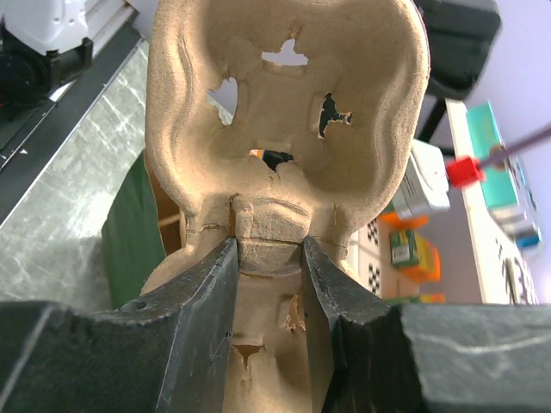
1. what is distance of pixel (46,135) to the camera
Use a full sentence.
Pixel (46,135) lies at roughly 19.5 inches from the camera.
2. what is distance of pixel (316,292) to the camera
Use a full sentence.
Pixel (316,292) lies at roughly 3.4 inches from the camera.
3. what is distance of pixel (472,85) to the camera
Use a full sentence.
Pixel (472,85) lies at roughly 9.5 inches from the camera.
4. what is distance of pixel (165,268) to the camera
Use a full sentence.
Pixel (165,268) lies at roughly 5.4 inches from the camera.
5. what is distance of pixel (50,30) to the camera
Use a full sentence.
Pixel (50,30) lies at roughly 14.0 inches from the camera.
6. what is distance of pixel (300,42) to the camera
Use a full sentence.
Pixel (300,42) lies at roughly 5.5 inches from the camera.
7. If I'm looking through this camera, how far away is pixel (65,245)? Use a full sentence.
Pixel (65,245) appears at a camera distance of 18.5 inches.
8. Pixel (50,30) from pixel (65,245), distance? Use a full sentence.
distance from pixel (50,30) to pixel (65,245) is roughly 10.8 inches
